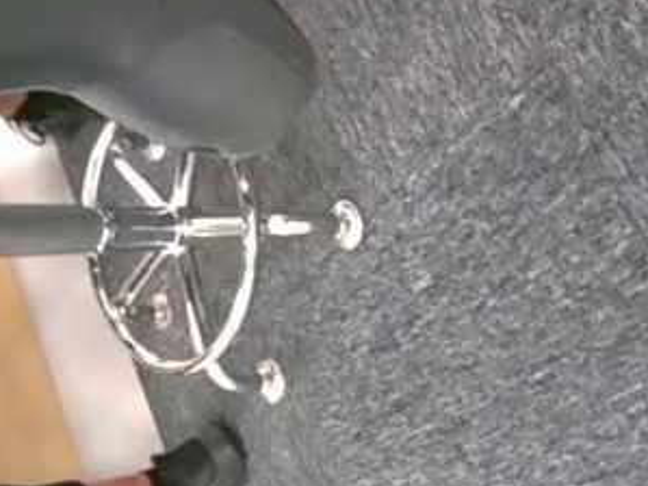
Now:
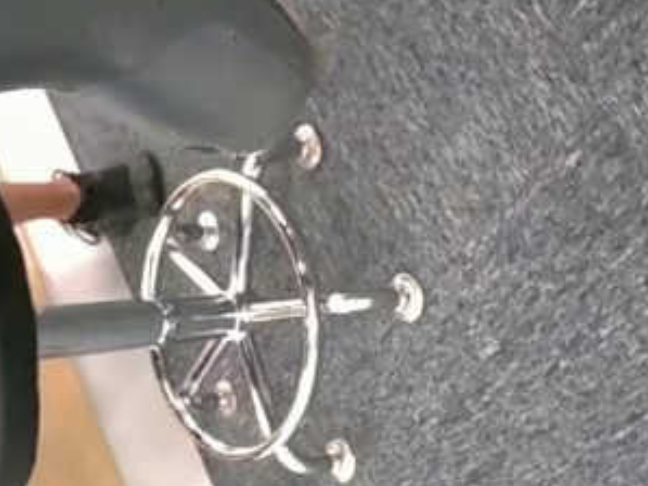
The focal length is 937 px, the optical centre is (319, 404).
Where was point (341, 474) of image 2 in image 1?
[270, 393]
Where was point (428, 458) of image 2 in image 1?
[356, 385]
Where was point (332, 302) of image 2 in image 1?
[273, 223]
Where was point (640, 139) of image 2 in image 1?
[582, 88]
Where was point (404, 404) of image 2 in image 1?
[336, 330]
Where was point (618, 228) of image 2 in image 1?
[554, 174]
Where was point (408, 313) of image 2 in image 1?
[347, 241]
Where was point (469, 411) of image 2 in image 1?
[398, 341]
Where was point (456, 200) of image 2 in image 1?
[401, 132]
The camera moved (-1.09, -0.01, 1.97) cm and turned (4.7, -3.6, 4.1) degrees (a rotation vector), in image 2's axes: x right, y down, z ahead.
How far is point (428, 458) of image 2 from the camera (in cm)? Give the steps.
In image 1: (356, 385)
Lens distortion: small
With the camera's turn undone = (356, 385) rotated by (-4.7, 3.6, -4.1) degrees = (417, 457)
Parallax in x = 417 - 428 = -11 px
Pixels from centre = 417 - 319 = 98 px
Depth = (focal length * move right - pixels from centre * move ahead) / parallax = (937 * (-1.09) - 98 * 1.97) / (-11) = (-1021.33 - 193.06) / (-11) = -1214.39 / (-11) = 110.4 cm
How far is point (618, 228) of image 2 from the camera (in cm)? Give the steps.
In image 1: (554, 174)
Lens distortion: small
With the camera's turn undone = (554, 174) rotated by (-4.7, 3.6, -4.1) degrees = (598, 233)
Parallax in x = 598 - 618 = -20 px
Pixels from centre = 598 - 319 = 279 px
Depth = (focal length * move right - pixels from centre * move ahead) / parallax = (937 * (-1.09) - 279 * 1.97) / (-20) = (-1021.33 - 549.63) / (-20) = -1570.96 / (-20) = 78.5 cm
